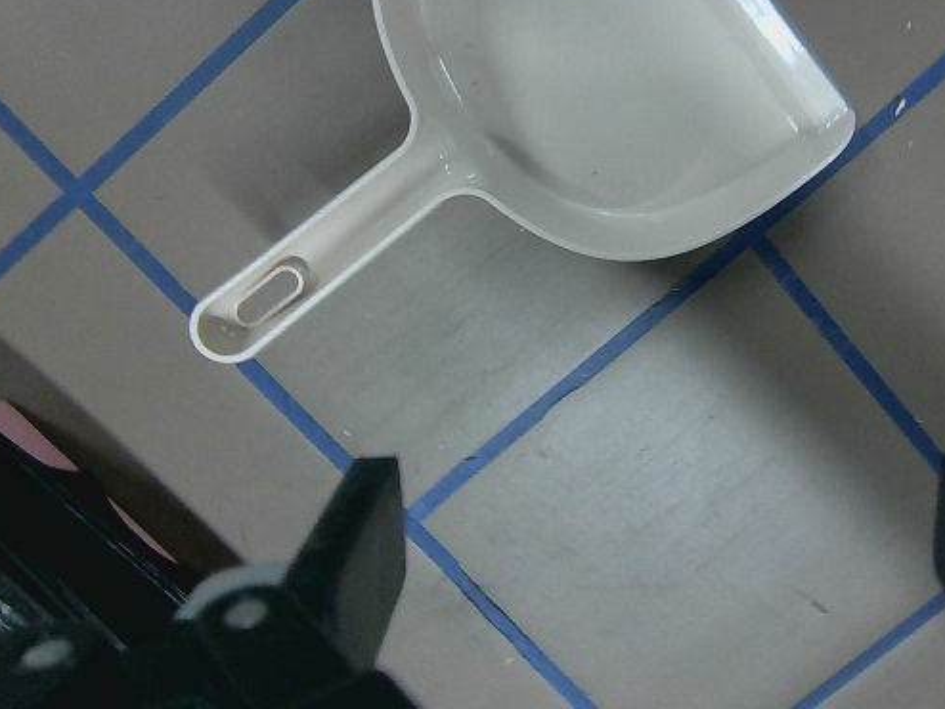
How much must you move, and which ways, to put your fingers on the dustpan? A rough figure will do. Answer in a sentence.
To land the fingertips on the dustpan, translate the gripper 2 centimetres to the left, 6 centimetres up and 30 centimetres forward.
